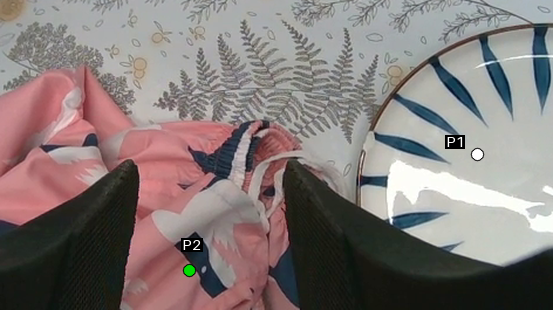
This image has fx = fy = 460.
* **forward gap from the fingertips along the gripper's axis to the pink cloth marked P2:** 1.2 centimetres
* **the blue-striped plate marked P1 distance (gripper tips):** 19.6 centimetres
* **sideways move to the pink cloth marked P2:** 1.2 centimetres left
